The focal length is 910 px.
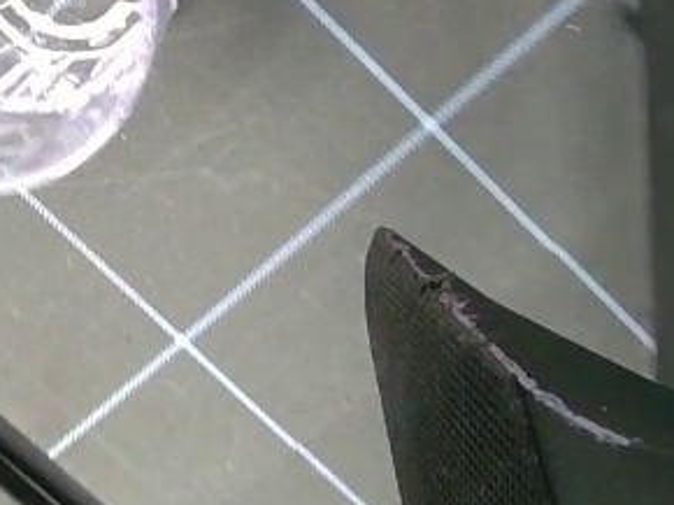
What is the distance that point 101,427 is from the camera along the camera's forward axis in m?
0.320

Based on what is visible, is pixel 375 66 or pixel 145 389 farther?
pixel 145 389

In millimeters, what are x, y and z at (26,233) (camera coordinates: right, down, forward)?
(-102, -6, 290)

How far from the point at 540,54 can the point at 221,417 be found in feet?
0.515

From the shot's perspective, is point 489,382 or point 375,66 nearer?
point 489,382

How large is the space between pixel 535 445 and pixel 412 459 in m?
0.043

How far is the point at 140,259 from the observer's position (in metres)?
0.293

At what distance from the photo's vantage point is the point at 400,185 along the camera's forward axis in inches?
11.14

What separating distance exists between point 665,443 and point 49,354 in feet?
0.872

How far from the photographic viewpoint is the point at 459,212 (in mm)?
287

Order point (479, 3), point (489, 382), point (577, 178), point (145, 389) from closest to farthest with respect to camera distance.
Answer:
point (489, 382) < point (479, 3) < point (577, 178) < point (145, 389)

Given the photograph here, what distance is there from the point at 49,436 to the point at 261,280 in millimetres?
99

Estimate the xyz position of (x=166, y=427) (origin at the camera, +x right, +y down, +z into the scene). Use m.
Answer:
(-0.060, 0.060, 0.319)

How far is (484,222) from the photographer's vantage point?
28.8 centimetres

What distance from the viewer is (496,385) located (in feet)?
0.310

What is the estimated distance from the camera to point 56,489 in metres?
0.333

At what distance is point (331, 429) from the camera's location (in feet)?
1.043

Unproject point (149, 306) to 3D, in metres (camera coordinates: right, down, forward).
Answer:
(-0.062, 0.018, 0.300)

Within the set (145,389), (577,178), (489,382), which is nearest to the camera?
(489,382)

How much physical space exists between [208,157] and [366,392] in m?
0.095

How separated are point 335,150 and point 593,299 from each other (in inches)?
3.60

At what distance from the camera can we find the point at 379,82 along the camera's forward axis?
0.886 ft
